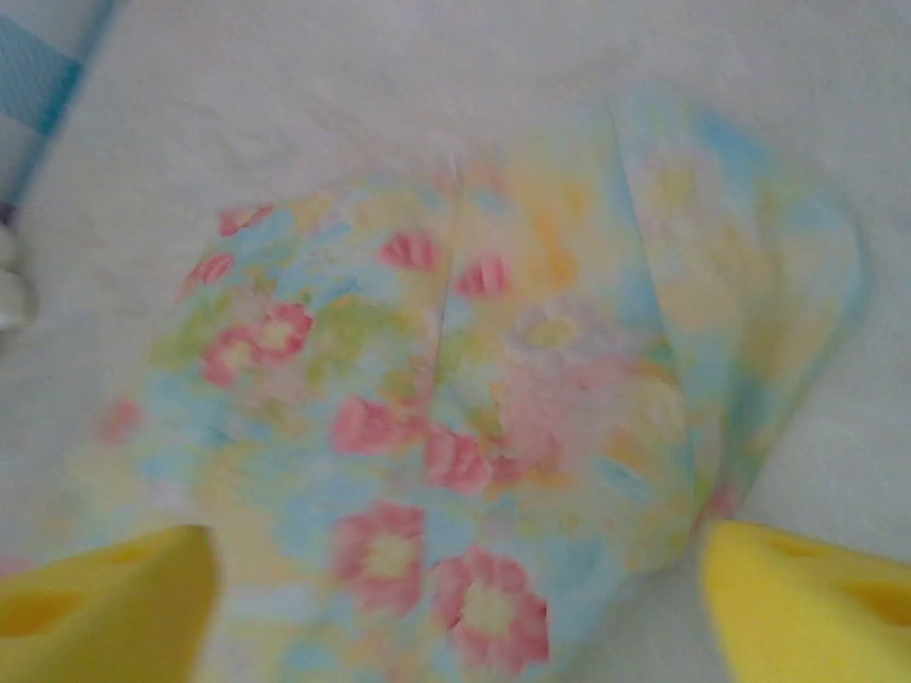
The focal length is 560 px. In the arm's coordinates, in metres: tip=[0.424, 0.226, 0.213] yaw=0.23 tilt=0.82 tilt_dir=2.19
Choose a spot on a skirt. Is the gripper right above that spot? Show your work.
Skirt: at (470, 413)
Spot straight below the gripper: (610, 523)
Gap right in the picture ≈ -0.070 m
Gap up in the picture ≈ 0.057 m
Picture right, in the arm's axes = (cos(yaw), sin(yaw)) = (cos(0.23), sin(0.23)) = (0.974, 0.228)
Picture up, in the arm's axes = (-sin(yaw), cos(yaw)) = (-0.228, 0.974)
Move = gap right · picture right + gap up · picture up = -0.070 · (0.974, 0.228) + 0.057 · (-0.228, 0.974) = (-0.081, 0.040) m
New position = tip + move = (0.424, 0.226) + (-0.081, 0.040) = (0.343, 0.266) m
Distance to move = √((-0.081)² + 0.040²) = 0.090 m
Lined up (within 0.02 m)? 0.090 ≥ 0.02, so no
